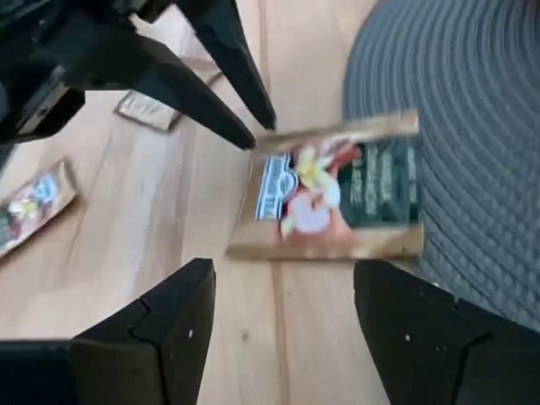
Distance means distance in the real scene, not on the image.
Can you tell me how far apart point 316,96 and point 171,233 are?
10.4 cm

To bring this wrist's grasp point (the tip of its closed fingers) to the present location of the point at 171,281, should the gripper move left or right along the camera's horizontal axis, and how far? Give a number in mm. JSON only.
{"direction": "left", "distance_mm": 27}

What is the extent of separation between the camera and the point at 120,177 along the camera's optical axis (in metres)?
0.218

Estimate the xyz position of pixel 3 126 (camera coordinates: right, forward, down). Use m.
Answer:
(-0.109, 0.142, -0.031)

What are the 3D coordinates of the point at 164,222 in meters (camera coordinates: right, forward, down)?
(-0.053, 0.181, 0.010)

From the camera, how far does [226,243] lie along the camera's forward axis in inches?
6.28

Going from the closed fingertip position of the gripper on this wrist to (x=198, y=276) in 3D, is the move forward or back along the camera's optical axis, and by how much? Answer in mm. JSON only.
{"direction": "back", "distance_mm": 23}

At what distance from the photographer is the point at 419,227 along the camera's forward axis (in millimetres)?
131

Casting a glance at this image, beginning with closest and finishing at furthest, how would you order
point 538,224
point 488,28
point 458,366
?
point 458,366 < point 538,224 < point 488,28

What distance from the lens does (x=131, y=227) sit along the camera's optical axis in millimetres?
188

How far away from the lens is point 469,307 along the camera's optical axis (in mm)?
73

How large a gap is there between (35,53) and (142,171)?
0.297 feet

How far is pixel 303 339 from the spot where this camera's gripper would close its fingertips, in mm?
32

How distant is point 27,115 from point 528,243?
193mm

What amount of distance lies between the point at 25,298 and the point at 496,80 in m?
0.249

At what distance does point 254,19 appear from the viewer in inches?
10.74

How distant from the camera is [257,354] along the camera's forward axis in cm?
12.6

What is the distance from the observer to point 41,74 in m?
0.141

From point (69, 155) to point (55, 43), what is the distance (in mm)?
147

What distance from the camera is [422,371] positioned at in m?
0.073

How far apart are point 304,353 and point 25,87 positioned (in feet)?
0.483

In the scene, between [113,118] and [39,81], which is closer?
[39,81]

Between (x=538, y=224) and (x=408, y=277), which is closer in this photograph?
(x=408, y=277)

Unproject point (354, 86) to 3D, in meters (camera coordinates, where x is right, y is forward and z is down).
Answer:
(0.043, 0.188, -0.059)

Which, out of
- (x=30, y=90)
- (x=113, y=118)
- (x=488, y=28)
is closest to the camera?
(x=30, y=90)

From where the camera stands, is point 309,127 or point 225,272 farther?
point 309,127

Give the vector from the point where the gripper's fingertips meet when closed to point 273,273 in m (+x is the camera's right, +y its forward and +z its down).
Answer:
(-0.003, 0.033, 0.009)
